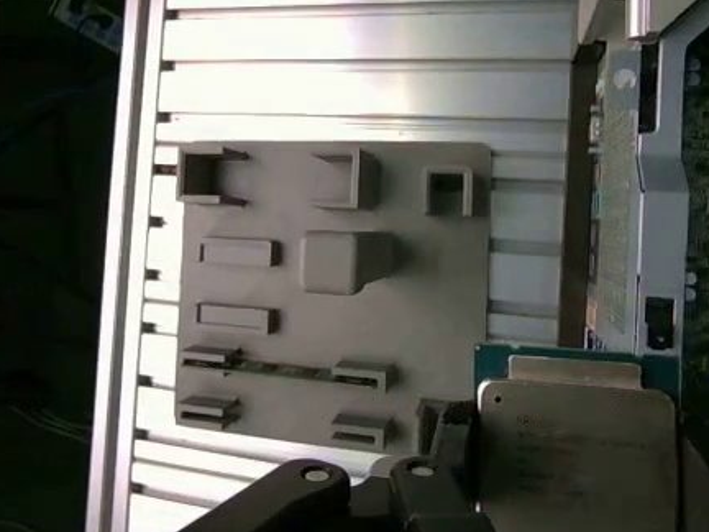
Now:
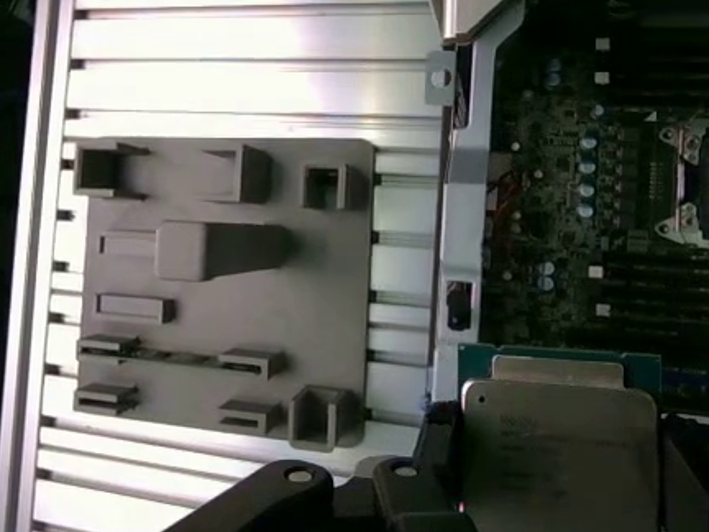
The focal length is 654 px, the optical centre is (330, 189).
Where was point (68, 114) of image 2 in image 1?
[159, 117]
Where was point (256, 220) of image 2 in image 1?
[365, 228]
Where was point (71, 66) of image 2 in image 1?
[162, 68]
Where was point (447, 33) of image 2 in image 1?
[632, 32]
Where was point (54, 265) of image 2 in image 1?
[147, 273]
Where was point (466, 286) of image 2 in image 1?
[667, 302]
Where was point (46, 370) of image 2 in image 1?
[139, 381]
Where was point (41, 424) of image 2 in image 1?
[135, 437]
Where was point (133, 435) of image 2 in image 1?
[233, 450]
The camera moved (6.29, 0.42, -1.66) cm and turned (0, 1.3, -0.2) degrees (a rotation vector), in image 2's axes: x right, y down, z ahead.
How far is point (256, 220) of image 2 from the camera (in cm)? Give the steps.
Match in image 1: (365, 228)
Lens distortion: small
Corrected for the turn = (365, 228) rotated by (0, -1.3, 0.2) degrees = (350, 228)
Shift in x = 350 - 256 = 94 px
Pixels from centre = 350 - 330 = 20 px
Depth = (focal length * move right - pixels from centre * move ahead) / shift = (654 * 6.29 - 20 * (-1.66)) / 94 = (4113.66 - (-33.2)) / 94 = 4146.86 / 94 = 44.1 cm
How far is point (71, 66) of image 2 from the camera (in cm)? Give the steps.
Match in image 1: (162, 68)
Lens distortion: small
Corrected for the turn = (162, 68) rotated by (0, -1.3, 0.2) degrees = (147, 67)
Shift in x = 147 - 71 = 76 px
Pixels from centre = 147 - 330 = -183 px
Depth = (focal length * move right - pixels from centre * move ahead) / shift = (654 * 6.29 - (-183) * (-1.66)) / 76 = (4113.66 - 303.78) / 76 = 3809.88 / 76 = 50.1 cm
